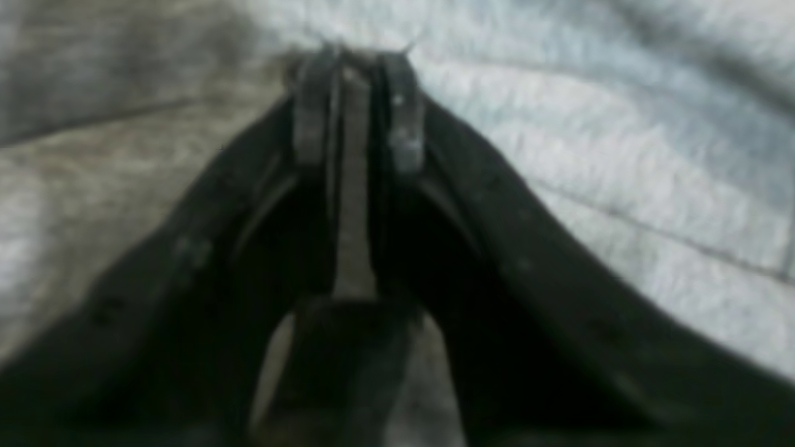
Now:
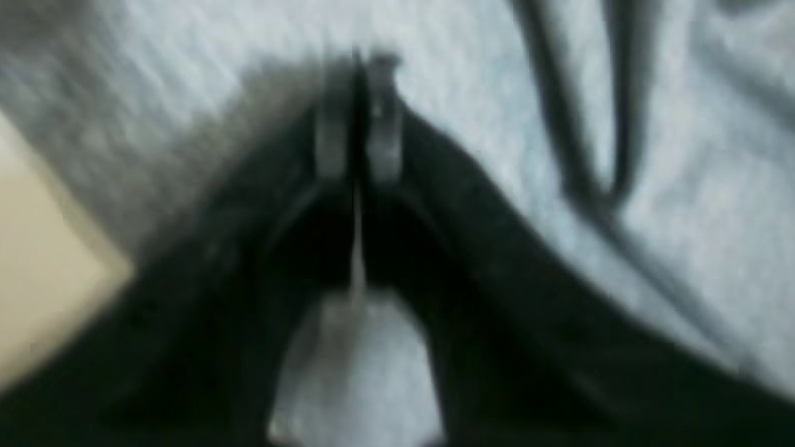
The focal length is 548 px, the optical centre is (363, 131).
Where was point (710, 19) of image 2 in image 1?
out of view
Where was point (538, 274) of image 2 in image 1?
on the gripper
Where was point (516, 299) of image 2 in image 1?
on the gripper
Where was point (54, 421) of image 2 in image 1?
on the gripper
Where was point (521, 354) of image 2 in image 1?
on the gripper
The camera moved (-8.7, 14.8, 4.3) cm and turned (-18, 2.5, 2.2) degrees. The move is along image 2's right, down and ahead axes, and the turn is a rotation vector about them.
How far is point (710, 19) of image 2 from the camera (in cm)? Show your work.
Same point in image 1: out of view, so can't triangulate
Depth by eye ≈ 13.1 cm
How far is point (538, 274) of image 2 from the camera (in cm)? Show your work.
Same point in image 1: it moves with the camera, so can't triangulate
Depth by eye ≈ 6.4 cm
